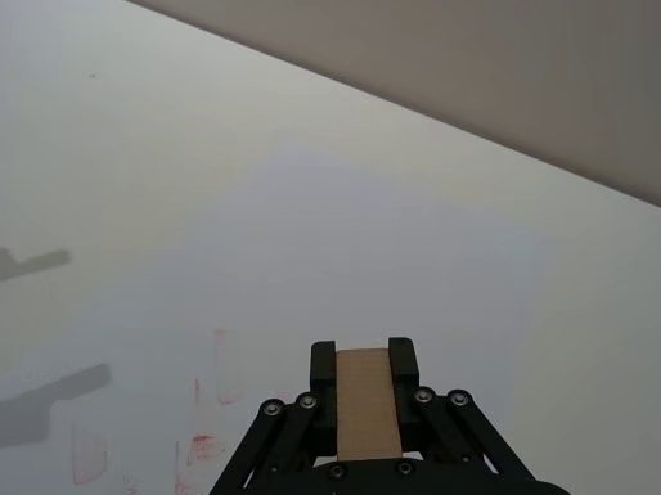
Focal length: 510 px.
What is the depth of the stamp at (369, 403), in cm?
15.8
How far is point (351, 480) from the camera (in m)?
0.115
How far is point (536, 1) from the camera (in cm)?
36.9
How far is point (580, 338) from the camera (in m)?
0.298
